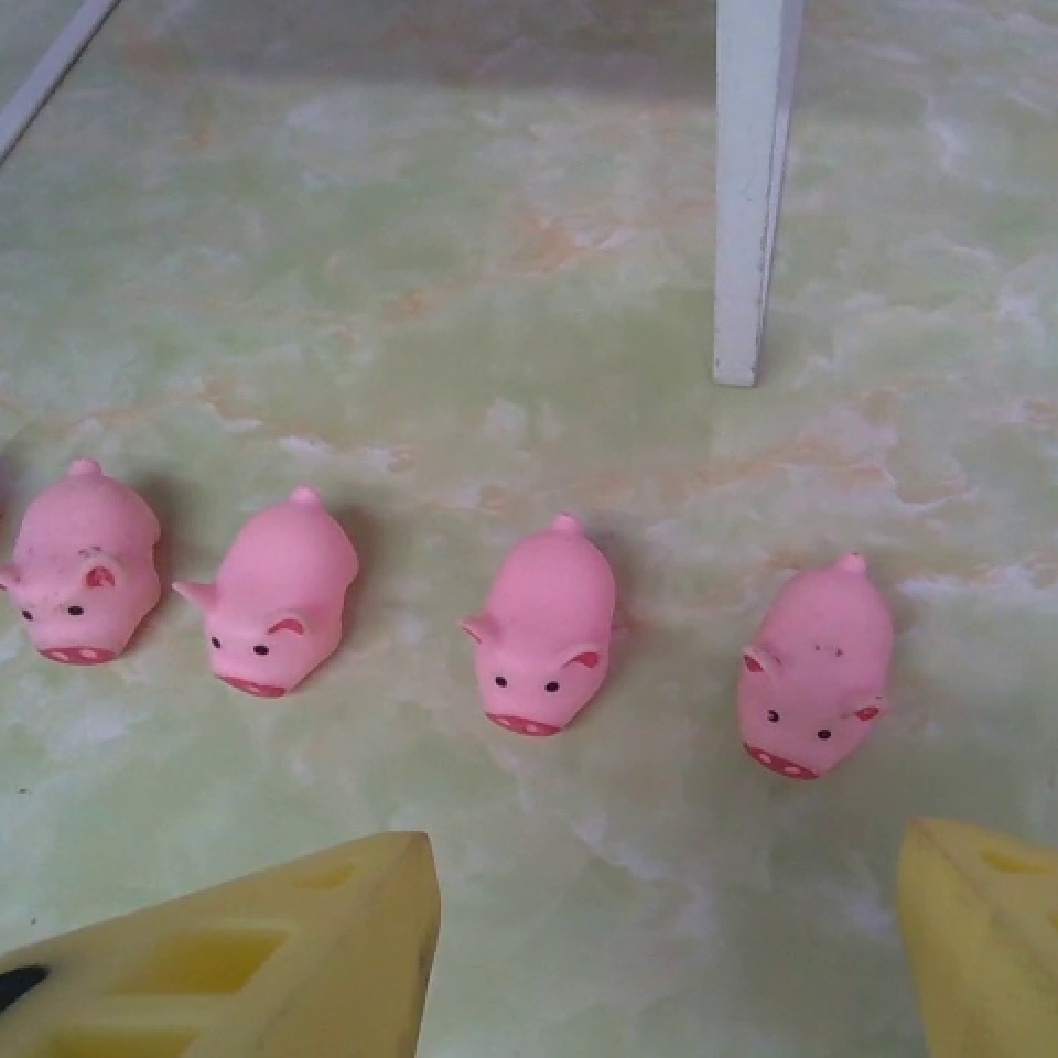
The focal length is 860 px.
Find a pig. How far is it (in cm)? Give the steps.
Position in the image: (276, 600)
Edges: (209, 657), (348, 538)
Span in the image = √((348 - 209)² + (657 - 538)²) = 183 px
True span ≈ 4.2 cm
Depth = focal length · true span / span in the image = 860 · 4.2 / 183 = 19.7 cm
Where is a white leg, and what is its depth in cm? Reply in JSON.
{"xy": [746, 137], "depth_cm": 17.2}
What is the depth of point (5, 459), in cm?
25.0
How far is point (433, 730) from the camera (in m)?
0.207
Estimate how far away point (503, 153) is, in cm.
30.2
